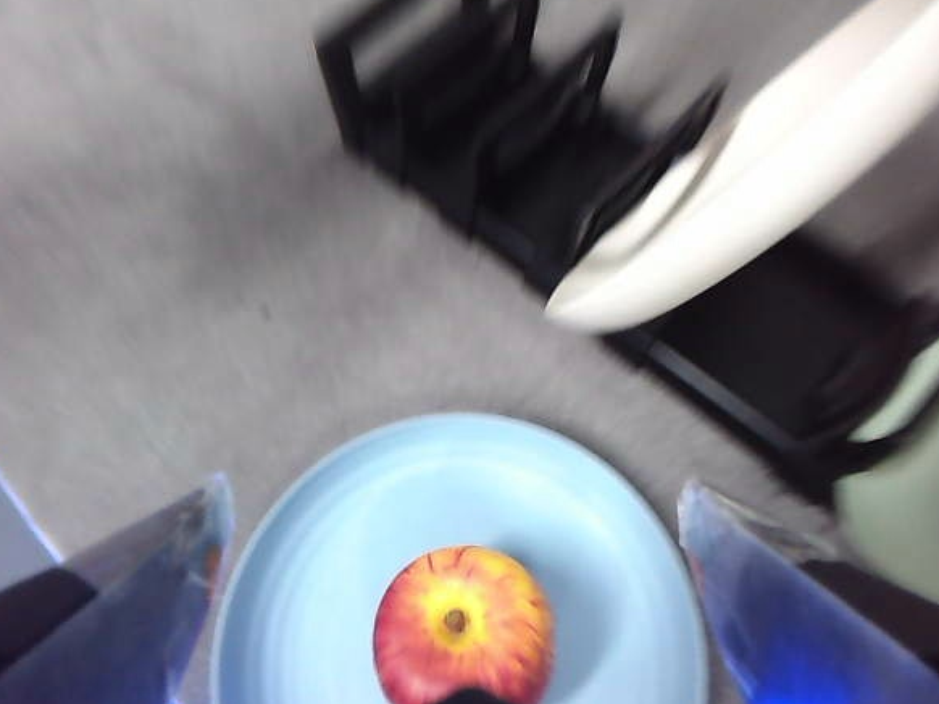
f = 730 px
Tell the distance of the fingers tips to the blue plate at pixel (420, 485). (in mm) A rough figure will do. 214 mm
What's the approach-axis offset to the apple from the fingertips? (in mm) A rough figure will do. 98 mm
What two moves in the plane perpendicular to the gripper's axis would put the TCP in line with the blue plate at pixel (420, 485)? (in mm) left by 18 mm, then down by 107 mm
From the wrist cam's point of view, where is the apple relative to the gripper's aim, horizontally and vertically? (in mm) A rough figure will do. right by 2 mm, then down by 110 mm
